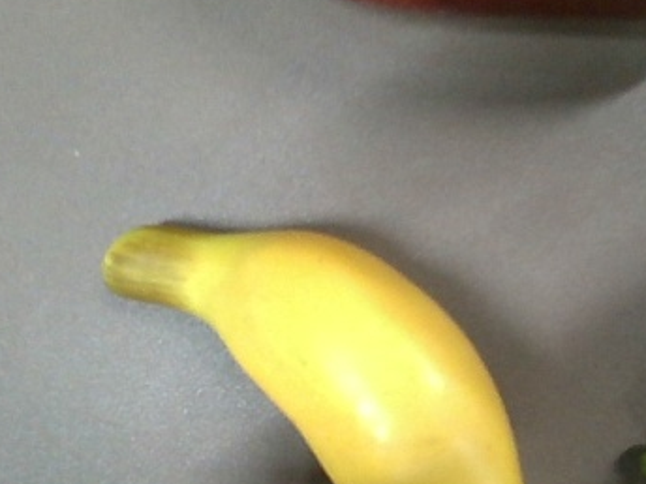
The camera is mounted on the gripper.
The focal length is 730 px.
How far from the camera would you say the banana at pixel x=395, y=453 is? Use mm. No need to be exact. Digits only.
135
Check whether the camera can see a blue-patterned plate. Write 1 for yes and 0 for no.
0
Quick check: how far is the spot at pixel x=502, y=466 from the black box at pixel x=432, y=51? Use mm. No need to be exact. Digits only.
not in the image
